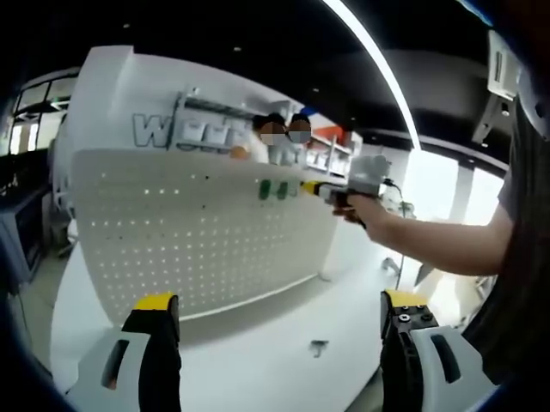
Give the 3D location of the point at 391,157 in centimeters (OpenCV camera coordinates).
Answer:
(345.2, -158.9, 459.5)

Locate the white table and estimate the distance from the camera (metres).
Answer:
(258, 343), 0.330 metres

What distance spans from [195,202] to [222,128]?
6.945ft

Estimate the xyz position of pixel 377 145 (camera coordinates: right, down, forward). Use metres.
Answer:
(3.161, -2.034, 4.886)

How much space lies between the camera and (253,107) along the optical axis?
9.236ft

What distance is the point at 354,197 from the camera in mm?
308

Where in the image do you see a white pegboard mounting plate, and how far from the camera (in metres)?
[198, 232], 0.313 metres

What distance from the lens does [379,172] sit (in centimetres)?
27.1

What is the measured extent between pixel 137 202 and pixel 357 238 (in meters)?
1.26

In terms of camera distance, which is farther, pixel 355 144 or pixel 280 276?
pixel 355 144

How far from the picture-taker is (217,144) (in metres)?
2.11

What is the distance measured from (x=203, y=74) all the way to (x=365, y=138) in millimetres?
4889

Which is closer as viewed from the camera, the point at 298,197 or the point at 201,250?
the point at 201,250

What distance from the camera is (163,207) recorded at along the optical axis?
0.848 feet

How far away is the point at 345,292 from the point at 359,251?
0.45 m

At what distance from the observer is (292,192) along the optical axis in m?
0.44

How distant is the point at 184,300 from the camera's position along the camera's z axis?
1.082ft

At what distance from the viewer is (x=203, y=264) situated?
33.9cm

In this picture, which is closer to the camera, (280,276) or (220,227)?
(220,227)
